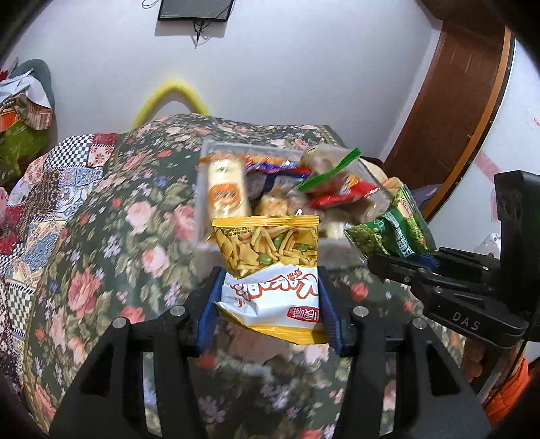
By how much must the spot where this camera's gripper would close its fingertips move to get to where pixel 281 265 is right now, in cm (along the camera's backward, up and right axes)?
(2.4, 1.0, 0.6)

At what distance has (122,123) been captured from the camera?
3.228 feet

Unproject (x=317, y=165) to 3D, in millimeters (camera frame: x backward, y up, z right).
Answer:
(-223, 59, 52)

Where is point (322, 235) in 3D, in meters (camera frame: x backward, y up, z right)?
(-0.240, -0.020, 0.062)

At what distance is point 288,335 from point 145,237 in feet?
0.680

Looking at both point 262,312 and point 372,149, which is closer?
point 262,312

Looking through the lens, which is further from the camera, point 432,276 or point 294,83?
point 294,83

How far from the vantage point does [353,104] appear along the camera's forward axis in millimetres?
1496

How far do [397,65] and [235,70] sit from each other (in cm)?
147.2

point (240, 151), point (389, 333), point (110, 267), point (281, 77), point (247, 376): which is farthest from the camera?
point (281, 77)

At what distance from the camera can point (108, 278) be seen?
168mm

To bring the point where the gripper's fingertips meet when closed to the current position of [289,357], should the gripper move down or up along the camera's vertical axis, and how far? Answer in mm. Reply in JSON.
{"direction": "down", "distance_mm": 99}

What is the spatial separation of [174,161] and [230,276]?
28.5cm

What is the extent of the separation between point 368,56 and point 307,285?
186.2cm

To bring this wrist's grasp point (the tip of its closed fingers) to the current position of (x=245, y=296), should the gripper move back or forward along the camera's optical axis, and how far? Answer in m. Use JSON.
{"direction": "back", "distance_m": 0.037}

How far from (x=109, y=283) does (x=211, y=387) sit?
0.148m

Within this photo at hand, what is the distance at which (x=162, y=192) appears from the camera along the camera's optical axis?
0.863 ft

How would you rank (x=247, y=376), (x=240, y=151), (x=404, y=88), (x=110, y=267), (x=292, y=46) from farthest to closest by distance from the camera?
1. (x=404, y=88)
2. (x=292, y=46)
3. (x=240, y=151)
4. (x=110, y=267)
5. (x=247, y=376)

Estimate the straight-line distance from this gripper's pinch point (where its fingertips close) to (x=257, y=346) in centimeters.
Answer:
9.8

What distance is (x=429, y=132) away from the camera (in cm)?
145.2

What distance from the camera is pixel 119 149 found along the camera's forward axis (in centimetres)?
47.2

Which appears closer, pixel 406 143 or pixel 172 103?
pixel 172 103

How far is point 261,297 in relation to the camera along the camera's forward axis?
0.302ft

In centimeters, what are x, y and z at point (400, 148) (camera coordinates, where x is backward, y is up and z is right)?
(-182.3, 75.2, 140.2)

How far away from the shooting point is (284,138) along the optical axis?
521 mm

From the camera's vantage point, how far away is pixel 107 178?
30.9 centimetres

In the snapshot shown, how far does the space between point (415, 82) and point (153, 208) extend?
2.468m
